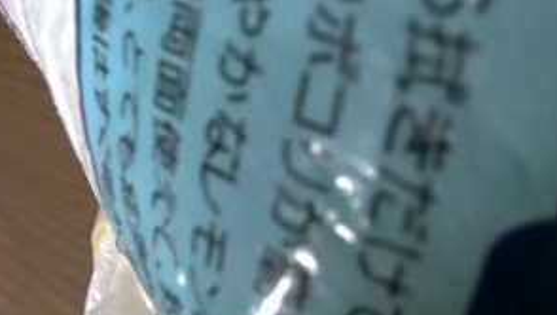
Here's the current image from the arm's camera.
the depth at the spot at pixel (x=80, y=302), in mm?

About 193 mm

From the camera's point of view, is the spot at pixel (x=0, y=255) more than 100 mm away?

Yes

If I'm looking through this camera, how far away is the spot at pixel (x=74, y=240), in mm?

About 182 mm

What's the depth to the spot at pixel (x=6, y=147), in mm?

About 192 mm

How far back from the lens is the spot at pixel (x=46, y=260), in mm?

About 199 mm

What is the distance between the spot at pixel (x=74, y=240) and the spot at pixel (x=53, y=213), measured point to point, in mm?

About 11 mm

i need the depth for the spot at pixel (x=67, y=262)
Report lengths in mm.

About 191 mm

